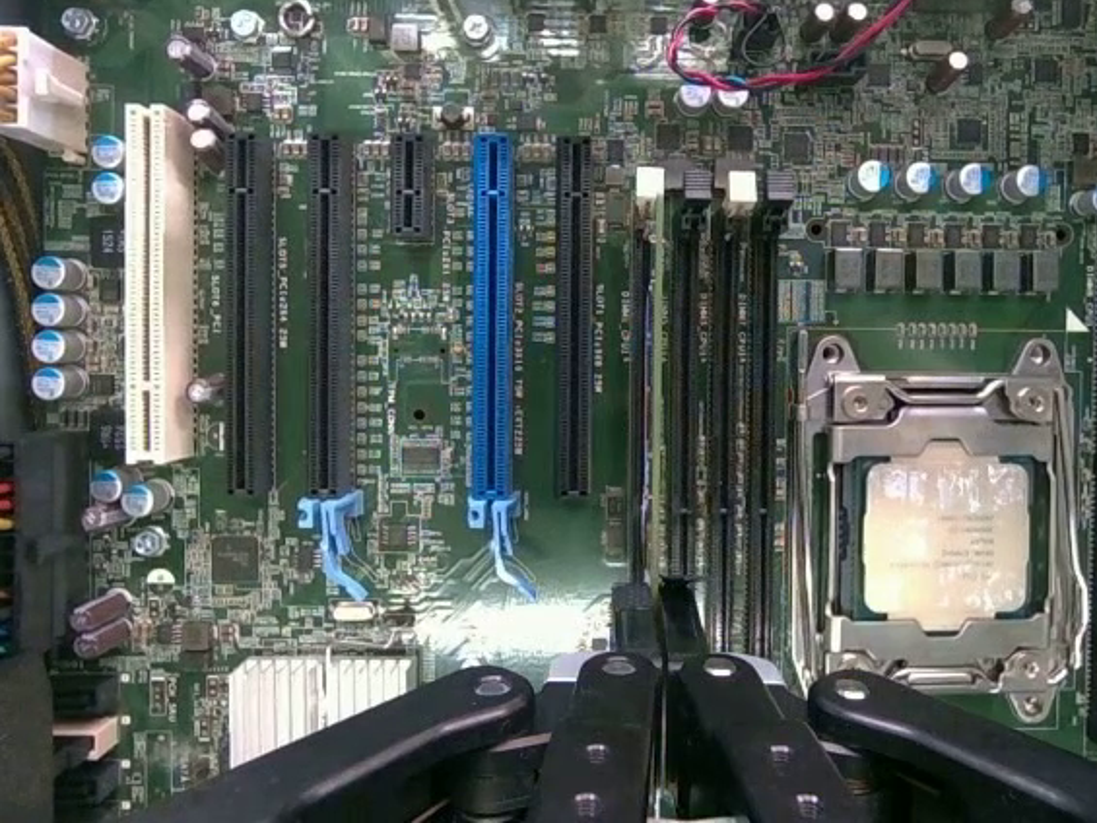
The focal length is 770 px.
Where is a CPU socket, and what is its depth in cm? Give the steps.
Location: (942, 513)
Endpoints: (790, 522), (1077, 532)
Apparent span = sqrt((1077 - 790)^2 + (532 - 522)^2) = 287 px
Real span ≈ 7.6 cm
Depth = focal length * real span / apparent span = 770 * 7.6 / 287 = 20.4 cm
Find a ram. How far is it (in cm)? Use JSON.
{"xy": [649, 400], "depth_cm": 19.5}
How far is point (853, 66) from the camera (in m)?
0.20
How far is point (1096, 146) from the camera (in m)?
0.20
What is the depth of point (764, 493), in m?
0.20
